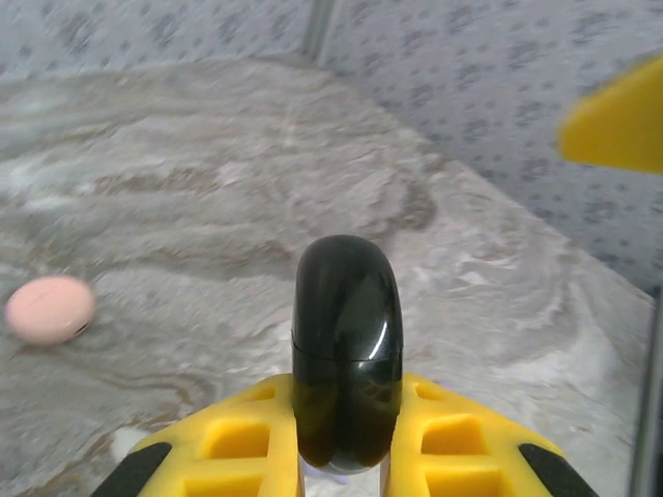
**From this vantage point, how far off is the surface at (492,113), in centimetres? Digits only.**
67.5

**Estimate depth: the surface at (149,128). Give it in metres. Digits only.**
0.459

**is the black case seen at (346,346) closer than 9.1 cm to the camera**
yes

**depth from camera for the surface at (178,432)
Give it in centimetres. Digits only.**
6.7

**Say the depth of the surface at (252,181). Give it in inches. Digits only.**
17.9

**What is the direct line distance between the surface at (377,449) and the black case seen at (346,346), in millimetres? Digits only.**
21

